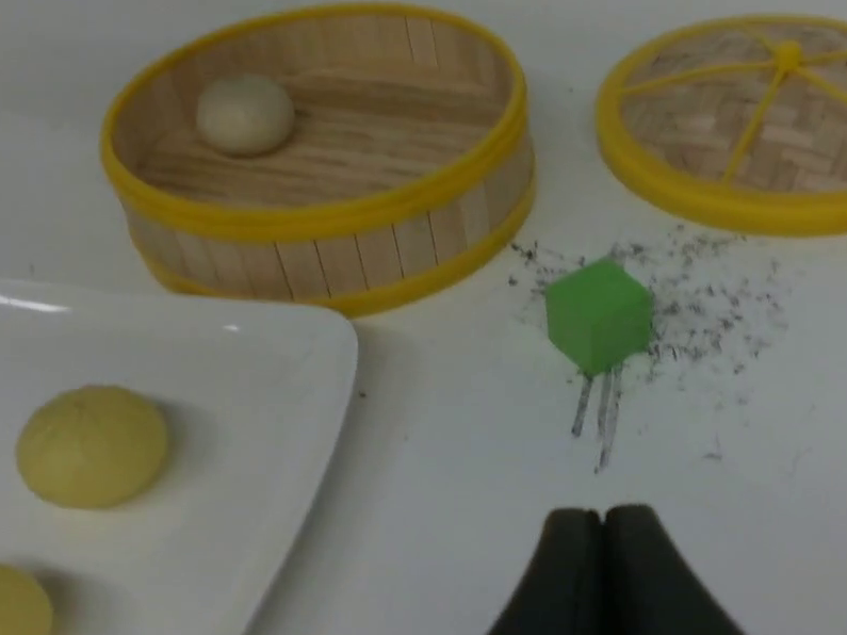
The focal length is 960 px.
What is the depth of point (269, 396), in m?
0.43
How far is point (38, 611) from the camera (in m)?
0.34
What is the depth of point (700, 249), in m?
0.51
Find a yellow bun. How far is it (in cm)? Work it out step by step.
Location: (92, 454)
Opposite edges: (92, 386), (92, 508)
Apparent size = 508 − 386 = 122 px
Actual size ≈ 5.0 cm
Distance = focal length × actual size / apparent size = 960 × 5.0 / 122 = 39.3 cm
